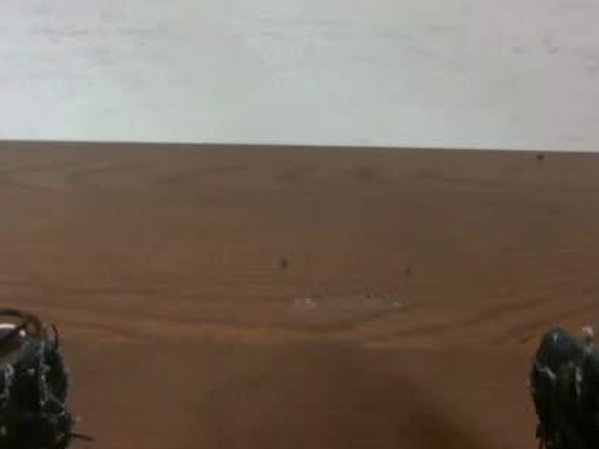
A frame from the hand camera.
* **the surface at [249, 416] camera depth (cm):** 27.0
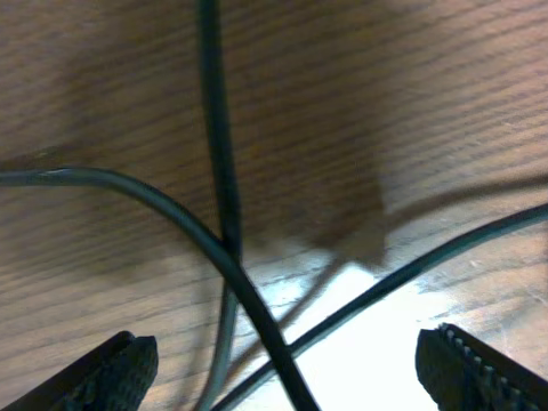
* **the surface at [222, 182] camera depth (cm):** 11.0
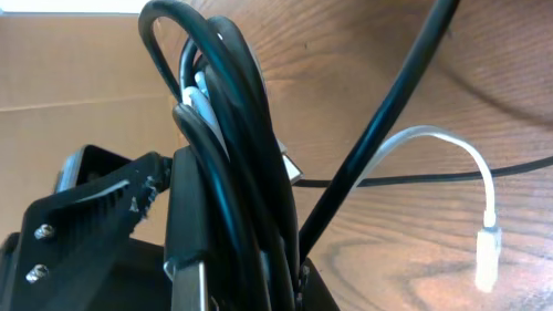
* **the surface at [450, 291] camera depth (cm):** 28.1
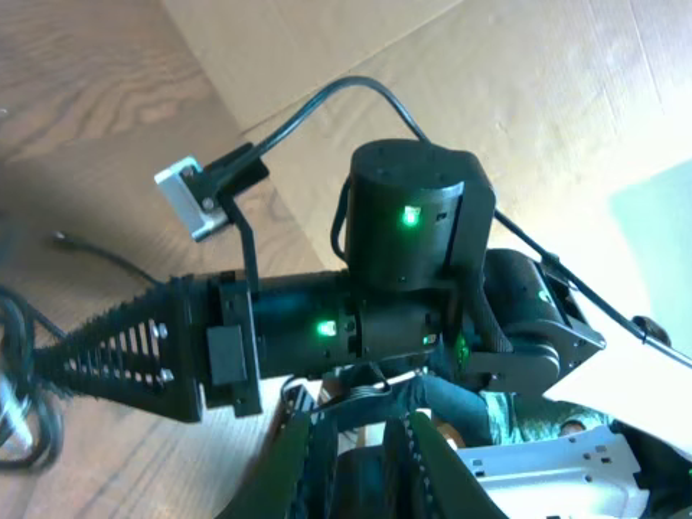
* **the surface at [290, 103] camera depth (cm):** 77.4
